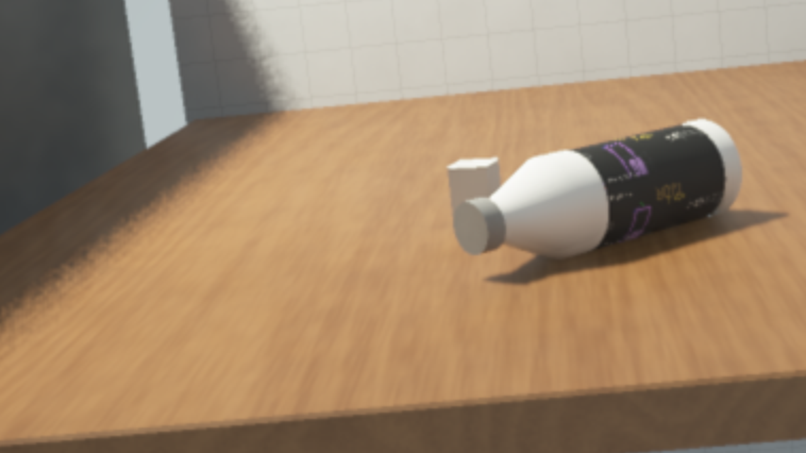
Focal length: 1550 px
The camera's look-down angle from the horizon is 11°.
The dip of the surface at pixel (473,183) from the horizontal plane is 90°.
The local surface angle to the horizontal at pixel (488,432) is 90°.
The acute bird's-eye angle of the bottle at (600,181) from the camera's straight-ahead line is 54°.
